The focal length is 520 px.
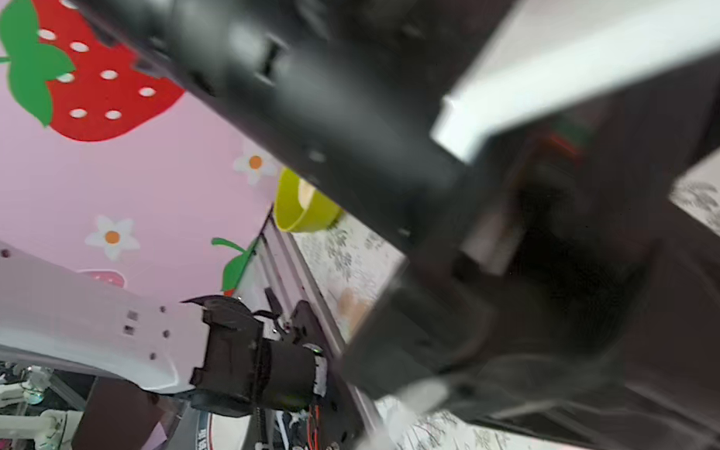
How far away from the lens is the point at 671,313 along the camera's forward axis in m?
0.07

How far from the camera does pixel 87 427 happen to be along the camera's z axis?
3.152 ft

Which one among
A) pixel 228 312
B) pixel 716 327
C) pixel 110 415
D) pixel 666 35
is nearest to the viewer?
pixel 666 35

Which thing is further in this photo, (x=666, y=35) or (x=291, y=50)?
(x=291, y=50)

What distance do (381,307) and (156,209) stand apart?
2.349 feet

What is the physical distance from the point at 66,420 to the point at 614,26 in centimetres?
147.6

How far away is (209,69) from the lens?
0.10 metres

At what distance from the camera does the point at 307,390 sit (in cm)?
49.4

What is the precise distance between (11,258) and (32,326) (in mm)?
41

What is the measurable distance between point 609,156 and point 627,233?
0.01m

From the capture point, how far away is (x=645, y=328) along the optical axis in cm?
6.5

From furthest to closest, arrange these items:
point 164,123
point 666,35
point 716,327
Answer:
1. point 164,123
2. point 716,327
3. point 666,35

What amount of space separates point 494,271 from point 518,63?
0.084 ft

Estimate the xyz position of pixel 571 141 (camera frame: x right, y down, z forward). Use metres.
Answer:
(0.031, -0.011, 0.074)

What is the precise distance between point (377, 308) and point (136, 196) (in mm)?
707

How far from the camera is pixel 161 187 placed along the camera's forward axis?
2.359 feet

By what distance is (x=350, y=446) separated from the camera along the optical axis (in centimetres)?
44.2

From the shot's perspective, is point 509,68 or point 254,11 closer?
point 509,68

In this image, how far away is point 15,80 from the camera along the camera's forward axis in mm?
616

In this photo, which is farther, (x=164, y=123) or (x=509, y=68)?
(x=164, y=123)

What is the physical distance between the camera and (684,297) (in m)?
0.07

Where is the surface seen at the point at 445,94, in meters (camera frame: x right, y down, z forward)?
(0.014, -0.019, 0.084)

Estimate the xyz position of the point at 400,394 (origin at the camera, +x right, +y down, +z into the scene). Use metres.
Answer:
(0.008, 0.030, 0.094)
